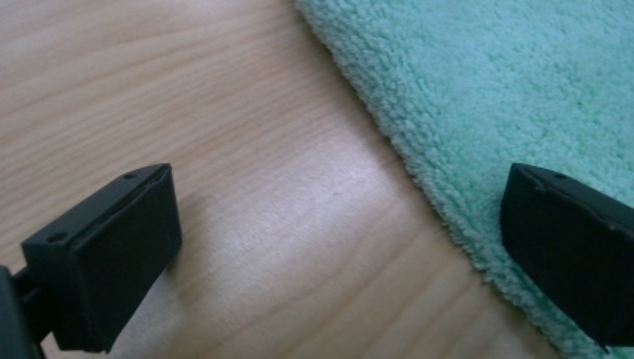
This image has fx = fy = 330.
Query: Depth to the towel near (510, 90), please. Answer in millimeters. Answer in JSON.
Result: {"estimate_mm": 103}
Query: Depth to the spot at pixel (153, 343), please. Answer in millimeters. Answer in JSON.
Result: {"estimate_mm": 85}
Query: Depth to the spot at pixel (198, 198), please. Answer in millimeters. Answer in JSON.
Result: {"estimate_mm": 100}
Query: Depth to the spot at pixel (91, 196), please. Answer in millimeters. Answer in JSON.
Result: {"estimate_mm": 67}
Query: Depth to the spot at pixel (609, 74), please. Answer in millimeters. Answer in JSON.
Result: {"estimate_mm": 107}
Query: Depth to the spot at pixel (62, 83), please. Answer in millimeters. Answer in JSON.
Result: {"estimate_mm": 114}
Query: Need depth of the spot at pixel (407, 269) from the camera. Answer in millimeters. Answer in JSON.
Result: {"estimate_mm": 94}
Query: Say whether the spot at pixel (85, 153) is located less than 49 millimetres from the camera that shot this. Answer in JSON.
Result: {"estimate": false}
